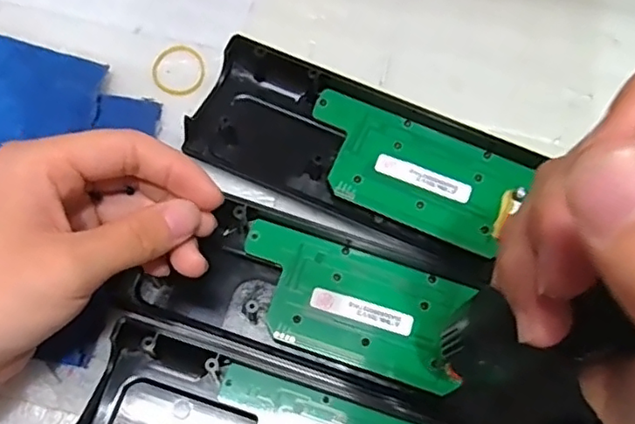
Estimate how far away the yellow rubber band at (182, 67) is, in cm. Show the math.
Edges: (151, 71), (206, 71)
True span ≈ 3.0 cm
Span in pixels = 206 - 151 = 55 px
Focal length ≈ 590 px
Distance from the camera = focal length * true span / span in pixels = 590 * 3.0 / 55 = 32.2 cm
